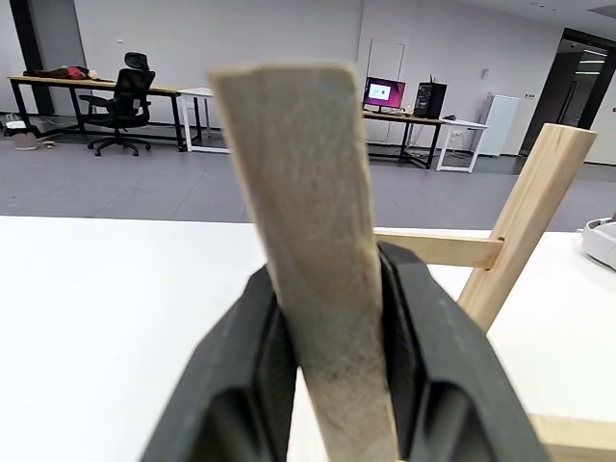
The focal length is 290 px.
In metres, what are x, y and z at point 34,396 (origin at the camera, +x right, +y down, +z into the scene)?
(-0.230, 0.120, 0.229)

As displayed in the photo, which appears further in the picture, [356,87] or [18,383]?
[18,383]

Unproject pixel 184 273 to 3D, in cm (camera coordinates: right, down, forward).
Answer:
(-18.2, 3.7, 38.5)

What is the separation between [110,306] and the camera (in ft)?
1.053

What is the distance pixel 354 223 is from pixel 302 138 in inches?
0.80

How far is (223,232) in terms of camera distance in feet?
1.592

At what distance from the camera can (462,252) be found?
221 millimetres

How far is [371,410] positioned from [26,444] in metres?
0.270

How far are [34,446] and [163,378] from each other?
0.089 m

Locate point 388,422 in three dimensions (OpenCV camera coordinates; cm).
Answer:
(1.8, 4.9, 8.1)

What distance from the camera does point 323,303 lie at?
0.217ft

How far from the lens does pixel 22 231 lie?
414mm

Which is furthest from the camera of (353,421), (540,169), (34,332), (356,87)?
(34,332)

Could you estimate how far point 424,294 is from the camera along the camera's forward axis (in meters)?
0.063

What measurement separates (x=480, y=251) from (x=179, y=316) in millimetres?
304

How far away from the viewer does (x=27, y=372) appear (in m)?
0.244

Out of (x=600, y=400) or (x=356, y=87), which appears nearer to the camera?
(x=356, y=87)

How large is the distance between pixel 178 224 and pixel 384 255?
48.9cm

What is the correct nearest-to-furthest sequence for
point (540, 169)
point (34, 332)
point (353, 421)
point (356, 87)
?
point (356, 87) < point (353, 421) < point (540, 169) < point (34, 332)

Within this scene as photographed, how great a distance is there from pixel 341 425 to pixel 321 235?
57 millimetres

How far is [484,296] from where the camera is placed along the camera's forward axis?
0.230m

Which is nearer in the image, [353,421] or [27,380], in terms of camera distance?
[353,421]

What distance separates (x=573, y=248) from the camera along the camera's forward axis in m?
0.610
